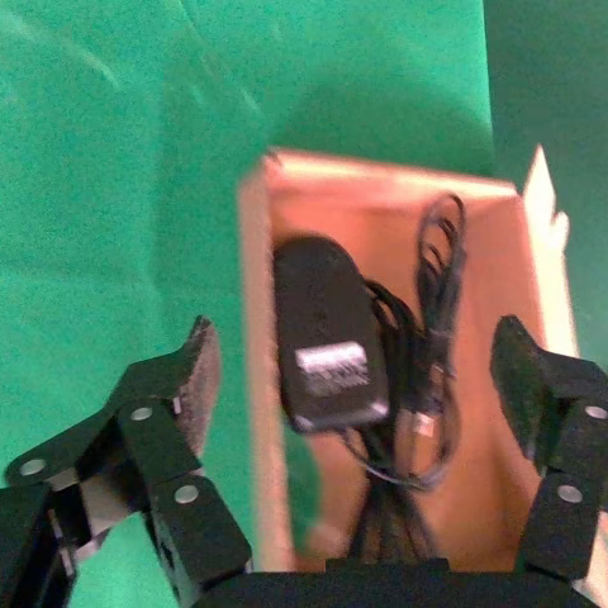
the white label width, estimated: 1.1 inches
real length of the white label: 1.5 inches
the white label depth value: 12.2 inches
